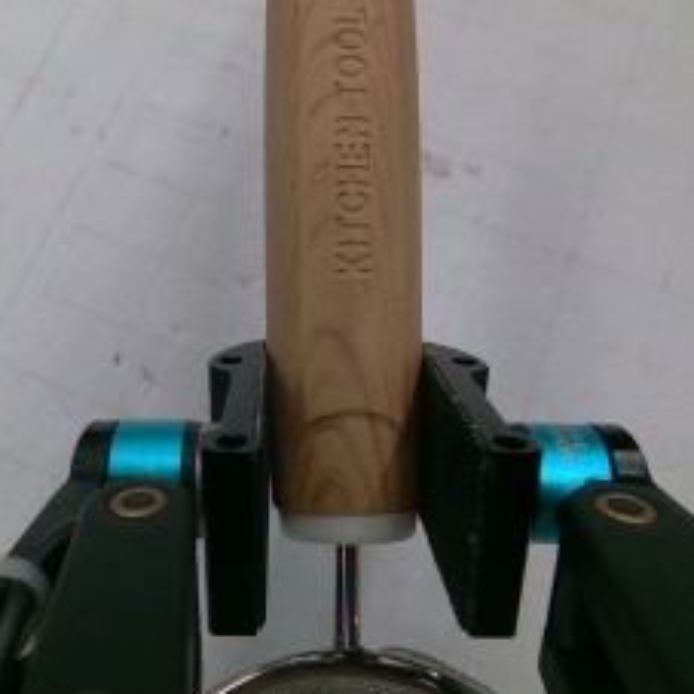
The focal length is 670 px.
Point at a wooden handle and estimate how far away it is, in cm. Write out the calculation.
Position in the image: (343, 191)
Edge pixels: (267, 272), (420, 272)
Apparent size = 420 - 267 = 153 px
Actual size ≈ 2.2 cm
Depth = focal length * actual size / apparent size = 670 * 2.2 / 153 = 9.6 cm
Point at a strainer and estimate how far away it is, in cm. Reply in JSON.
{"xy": [343, 689], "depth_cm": 8.8}
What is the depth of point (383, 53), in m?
0.092
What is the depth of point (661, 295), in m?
0.165
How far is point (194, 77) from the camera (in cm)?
18.1
